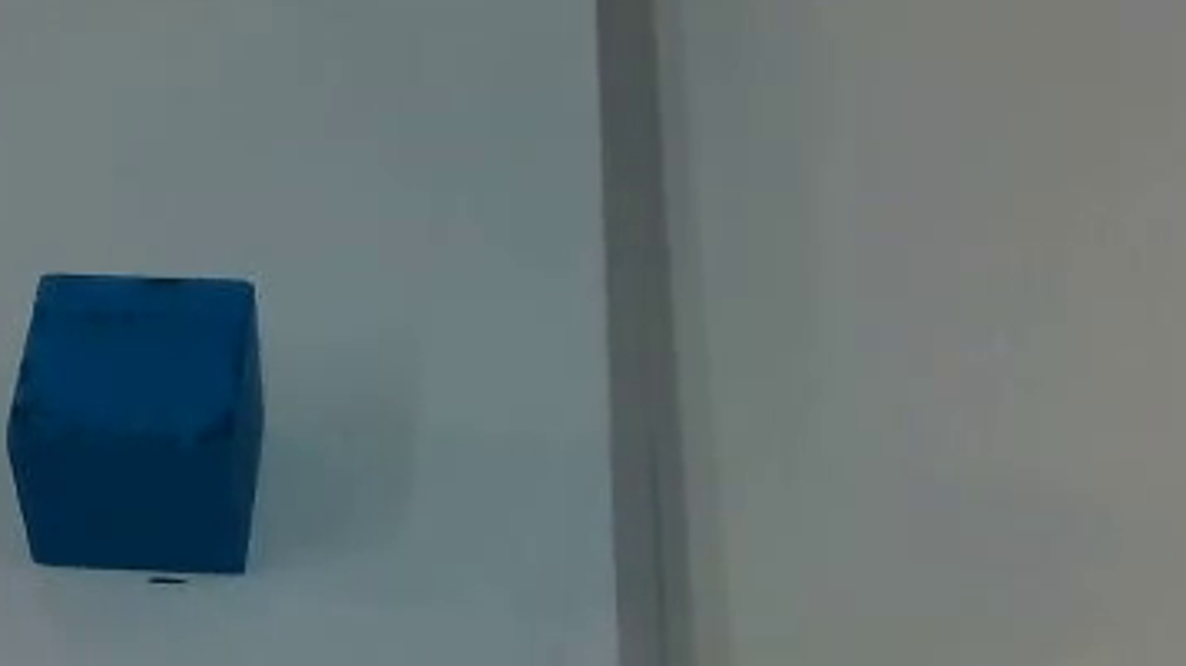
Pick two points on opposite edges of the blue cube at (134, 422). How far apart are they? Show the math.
Physical size ≈ 6.8 cm
Endpoints: (129, 567), (139, 279)
Apparent size = √((139 - 129)² + (567 - 279)²) = 288 px
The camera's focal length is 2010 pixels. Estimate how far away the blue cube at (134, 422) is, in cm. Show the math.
Distance = focal length · physical size / apparent size = 2010 · 6.8 / 288 = 47.5 cm
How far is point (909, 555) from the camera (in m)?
0.479
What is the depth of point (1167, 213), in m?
0.548
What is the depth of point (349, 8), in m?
0.610
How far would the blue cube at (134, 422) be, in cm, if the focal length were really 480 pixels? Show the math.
Distance = focal length · physical size / apparent size = 480 · 6.8 / 288 = 11.3 cm
